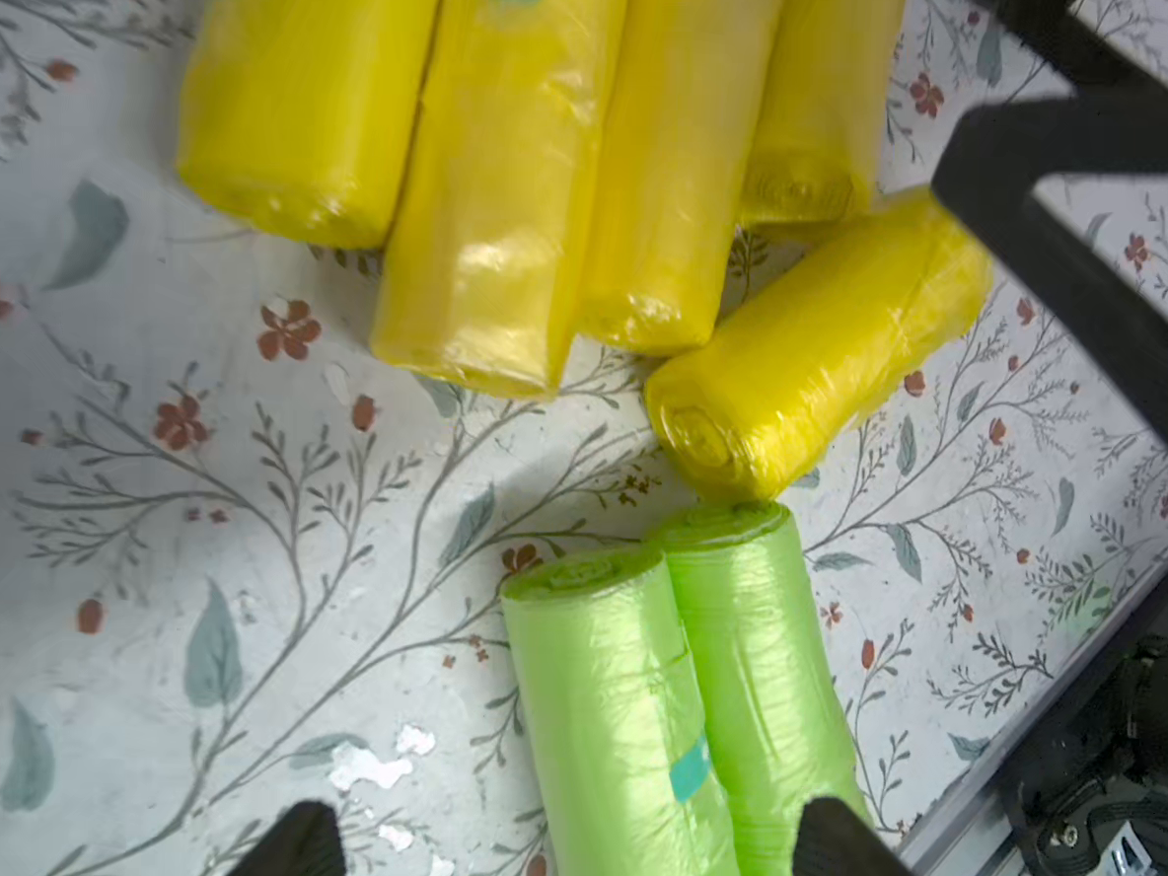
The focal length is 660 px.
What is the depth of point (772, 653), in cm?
19.1
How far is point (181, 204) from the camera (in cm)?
17.5
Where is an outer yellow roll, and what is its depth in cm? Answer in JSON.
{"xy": [804, 360], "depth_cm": 20.0}
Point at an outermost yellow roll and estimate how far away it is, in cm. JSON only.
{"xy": [318, 19], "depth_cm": 14.9}
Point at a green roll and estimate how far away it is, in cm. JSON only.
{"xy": [601, 648], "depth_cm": 17.1}
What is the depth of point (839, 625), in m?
0.264
